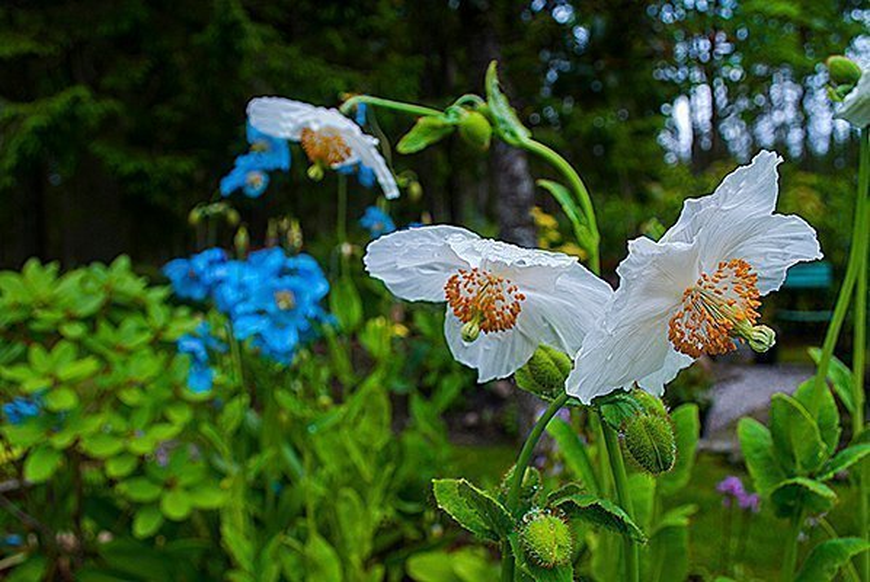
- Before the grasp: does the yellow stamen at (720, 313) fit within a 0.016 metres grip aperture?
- No
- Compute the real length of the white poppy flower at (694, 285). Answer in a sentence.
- It measures roughly 0.09 metres.
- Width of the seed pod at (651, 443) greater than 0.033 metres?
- No
